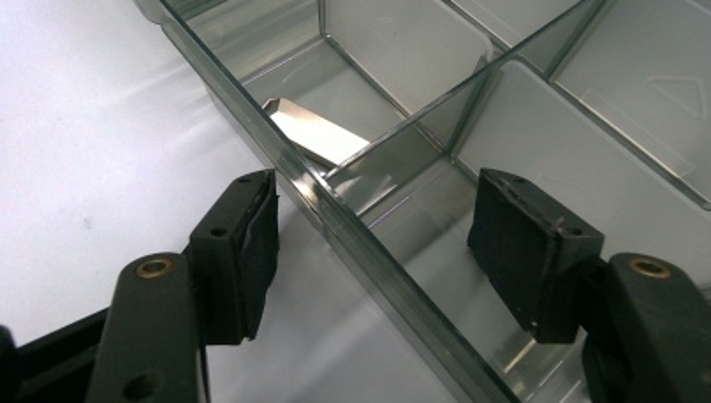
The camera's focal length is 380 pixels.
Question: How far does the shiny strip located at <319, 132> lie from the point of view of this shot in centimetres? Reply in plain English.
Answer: The range from the camera to the shiny strip located at <319, 132> is 11.6 centimeters.

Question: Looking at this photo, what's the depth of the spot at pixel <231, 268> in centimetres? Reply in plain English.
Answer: The distance between the lens and the spot at pixel <231, 268> is 6.3 centimeters.

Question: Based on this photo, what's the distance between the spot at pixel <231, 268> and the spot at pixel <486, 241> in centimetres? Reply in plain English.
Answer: Between the spot at pixel <231, 268> and the spot at pixel <486, 241>, the distance is 5.5 centimeters.

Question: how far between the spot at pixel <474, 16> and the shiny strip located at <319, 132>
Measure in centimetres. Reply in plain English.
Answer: A string stretched from the spot at pixel <474, 16> to the shiny strip located at <319, 132> would measure 7.8 centimeters.

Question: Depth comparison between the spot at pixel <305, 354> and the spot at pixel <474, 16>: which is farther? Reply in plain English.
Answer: When the spot at pixel <305, 354> and the spot at pixel <474, 16> are compared by camera distance, the farther is the spot at pixel <474, 16>.

